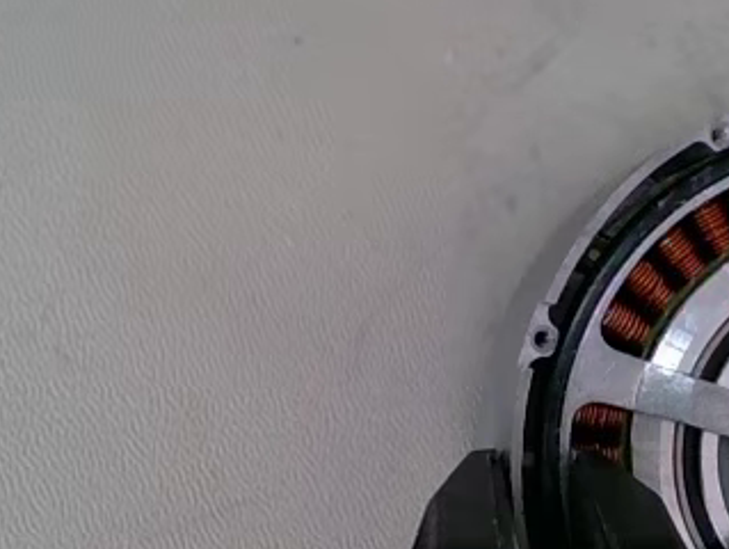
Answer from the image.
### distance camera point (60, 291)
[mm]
That's 127 mm.

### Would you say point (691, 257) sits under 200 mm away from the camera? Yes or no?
yes

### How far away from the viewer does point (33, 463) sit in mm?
About 123 mm.

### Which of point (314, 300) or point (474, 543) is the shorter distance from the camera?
Point (474, 543) is closest.

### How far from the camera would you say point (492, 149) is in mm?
Looks like 139 mm.

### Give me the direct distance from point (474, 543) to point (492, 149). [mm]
About 76 mm apart.

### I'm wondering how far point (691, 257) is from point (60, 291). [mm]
It's about 84 mm.

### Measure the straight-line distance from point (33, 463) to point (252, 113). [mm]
About 57 mm apart.

